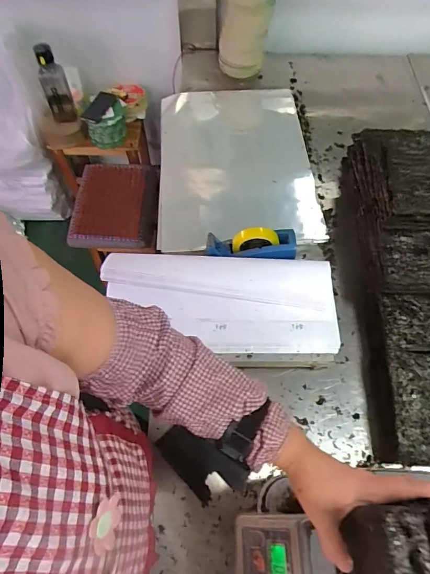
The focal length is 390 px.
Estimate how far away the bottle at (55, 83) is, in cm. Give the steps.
Opposite edges: (40, 43), (67, 122)
Real size ≈ 29.7 cm
Size in the image = sqrt((67 - 40)^2 + (122 - 43)^2) = 83 px
Distance = focal length * real size / size in the image = 390 * 29.7 / 83 = 139.6 cm
